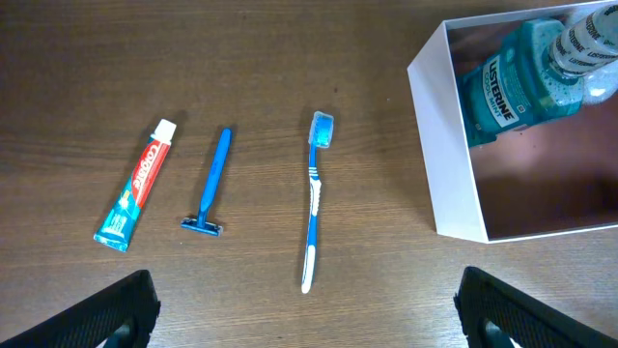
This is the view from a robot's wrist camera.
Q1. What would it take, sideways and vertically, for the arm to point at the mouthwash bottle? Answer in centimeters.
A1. 15.7 right, 2.7 up

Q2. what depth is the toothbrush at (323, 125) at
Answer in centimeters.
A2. 33.4

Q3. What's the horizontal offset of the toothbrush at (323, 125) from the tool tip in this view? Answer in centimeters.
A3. 1.4 right

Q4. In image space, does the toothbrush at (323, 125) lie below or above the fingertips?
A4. Above

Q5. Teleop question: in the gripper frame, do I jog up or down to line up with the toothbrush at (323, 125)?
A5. down

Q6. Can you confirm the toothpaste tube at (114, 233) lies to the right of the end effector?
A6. No

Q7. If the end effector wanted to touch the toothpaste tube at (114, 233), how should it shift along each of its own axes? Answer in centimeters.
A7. 19.9 left, 12.2 down, 18.8 forward

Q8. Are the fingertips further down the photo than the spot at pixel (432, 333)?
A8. No

